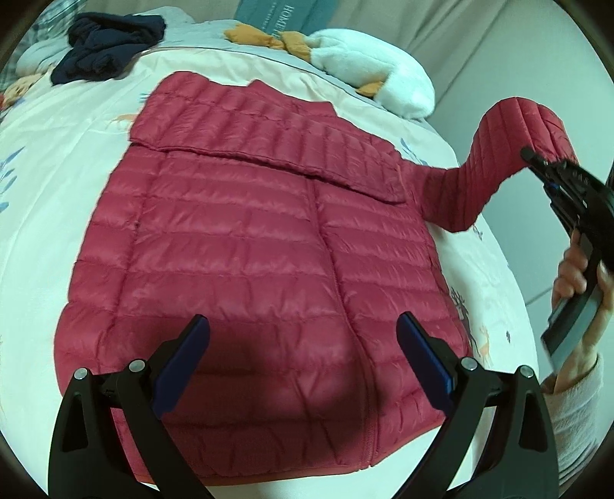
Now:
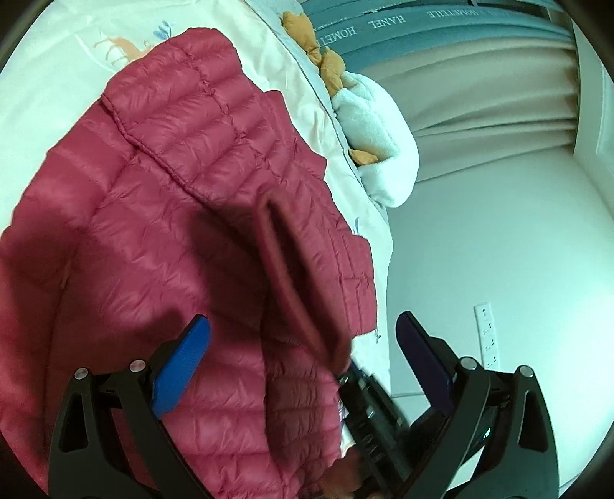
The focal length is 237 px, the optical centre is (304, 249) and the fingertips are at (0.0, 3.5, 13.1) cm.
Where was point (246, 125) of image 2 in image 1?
[235, 105]
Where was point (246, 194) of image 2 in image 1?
[256, 138]
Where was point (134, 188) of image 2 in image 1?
[172, 166]
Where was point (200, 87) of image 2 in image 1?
[188, 103]
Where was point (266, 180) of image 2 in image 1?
[272, 127]
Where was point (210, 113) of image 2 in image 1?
[203, 111]
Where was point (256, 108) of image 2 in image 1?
[237, 94]
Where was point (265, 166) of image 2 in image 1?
[263, 119]
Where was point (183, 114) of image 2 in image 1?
[186, 120]
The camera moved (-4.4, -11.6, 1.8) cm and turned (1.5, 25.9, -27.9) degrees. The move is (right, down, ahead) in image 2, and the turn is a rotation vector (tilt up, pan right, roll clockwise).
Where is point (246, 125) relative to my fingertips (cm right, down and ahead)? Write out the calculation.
In image 1: (235, 105)
Lens distortion: too large to triangulate
Depth by eye ≈ 22.1 cm
Right of the camera ≈ -6.1 cm
Down from the camera ≈ -13.1 cm
From the fingertips = (right, down, depth) - fingertips = (-6.1, -13.1, 22.1) - (0.0, 3.5, 13.1) = (-6.1, -16.6, 9.0) cm
Would closing now pinch that exact spot? no
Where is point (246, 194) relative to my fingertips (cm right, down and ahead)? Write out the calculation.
In image 1: (256, 138)
Lens distortion: too large to triangulate
Depth by eye ≈ 21.2 cm
Right of the camera ≈ -5.3 cm
Down from the camera ≈ -5.2 cm
From the fingertips = (right, down, depth) - fingertips = (-5.3, -5.2, 21.2) - (0.0, 3.5, 13.1) = (-5.3, -8.7, 8.1) cm
Would closing now pinch that exact spot? no
